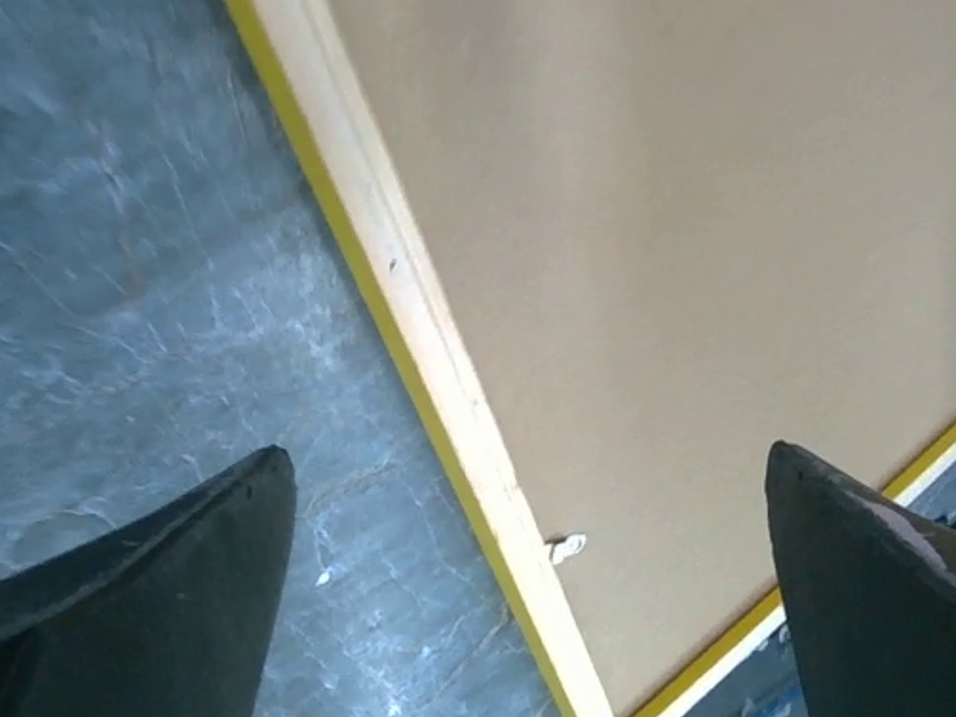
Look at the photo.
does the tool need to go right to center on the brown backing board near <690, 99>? Yes
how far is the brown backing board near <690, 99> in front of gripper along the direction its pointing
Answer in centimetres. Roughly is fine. 16
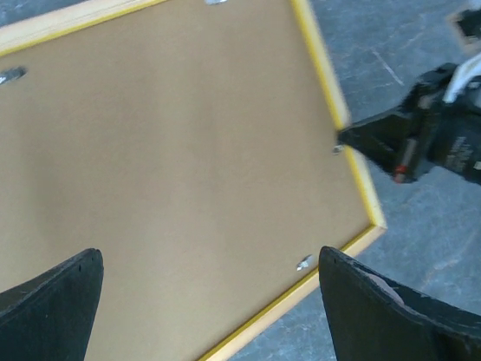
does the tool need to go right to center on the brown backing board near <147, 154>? No
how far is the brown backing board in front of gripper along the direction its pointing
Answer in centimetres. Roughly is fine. 17
